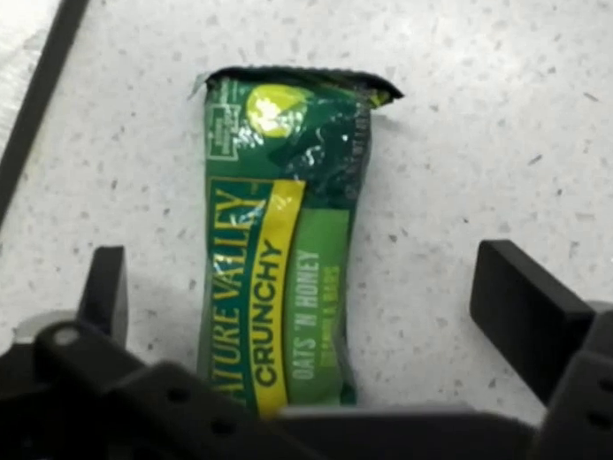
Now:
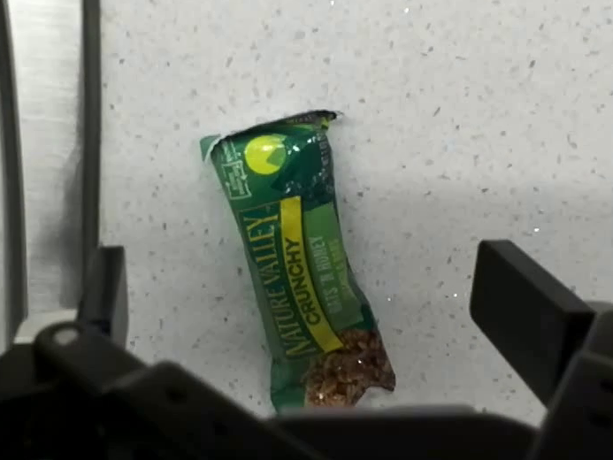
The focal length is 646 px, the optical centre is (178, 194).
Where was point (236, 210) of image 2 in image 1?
[210, 177]
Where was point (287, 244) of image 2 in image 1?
[265, 249]
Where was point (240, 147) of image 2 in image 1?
[244, 89]
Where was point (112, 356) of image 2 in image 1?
on the gripper
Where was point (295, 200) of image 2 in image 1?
[296, 186]
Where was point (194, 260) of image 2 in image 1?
[136, 246]
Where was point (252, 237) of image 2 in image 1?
[219, 222]
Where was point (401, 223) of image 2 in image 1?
[437, 301]
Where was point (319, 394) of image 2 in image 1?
out of view
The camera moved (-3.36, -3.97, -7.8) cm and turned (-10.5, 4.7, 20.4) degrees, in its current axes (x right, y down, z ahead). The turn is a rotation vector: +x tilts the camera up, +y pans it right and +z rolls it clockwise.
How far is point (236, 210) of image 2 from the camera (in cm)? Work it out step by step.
In image 1: (210, 177)
Lens distortion: small
Without the rotation = (210, 177) rotated by (10.5, -4.7, -20.4) degrees = (129, 58)
Disparity in y = 58 - 210 = -152 px
Pixels from centre = 58 - 194 = -136 px
Depth = (focal length × move down - pixels from centre × move ahead) / disparity = (646 × (-3.97) - (-136) × (-7.8)) / (-152) = (-2564.62 - 1060.8) / (-152) = -3625.42 / (-152) = 23.9 cm
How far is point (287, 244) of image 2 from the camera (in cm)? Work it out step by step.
In image 1: (265, 249)
Lens distortion: small
Without the rotation = (265, 249) rotated by (10.5, -4.7, -20.4) degrees = (206, 108)
Disparity in y = 108 - 244 = -136 px
Pixels from centre = 108 - 194 = -86 px
Depth = (focal length × move down - pixels from centre × move ahead) / disparity = (646 × (-3.97) - (-86) × (-7.8)) / (-136) = (-2564.62 - 670.8) / (-136) = -3235.42 / (-136) = 23.8 cm
